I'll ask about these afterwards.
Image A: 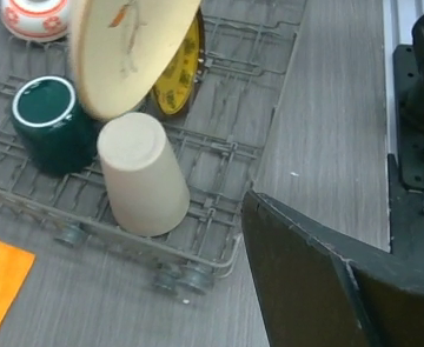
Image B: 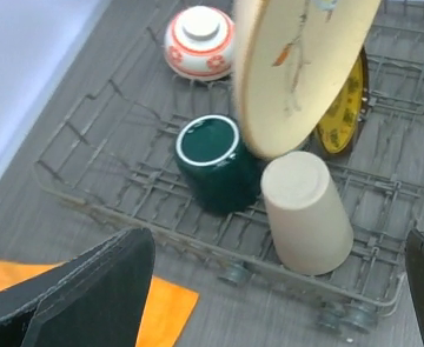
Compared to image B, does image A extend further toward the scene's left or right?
Right
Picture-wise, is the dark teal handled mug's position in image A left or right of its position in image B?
Left
